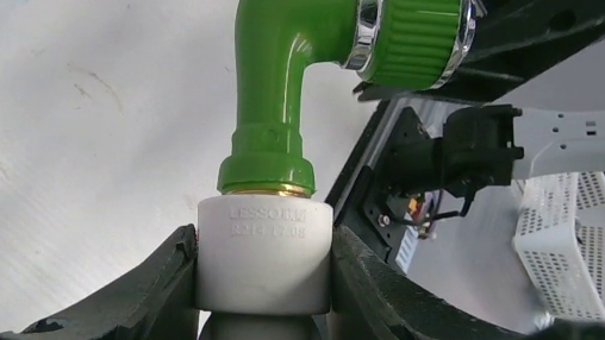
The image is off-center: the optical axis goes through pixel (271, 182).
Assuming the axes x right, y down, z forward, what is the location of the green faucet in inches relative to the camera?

(1.4, -1.8, 5.3)

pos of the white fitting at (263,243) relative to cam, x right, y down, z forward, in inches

(-0.1, 0.6, 4.5)

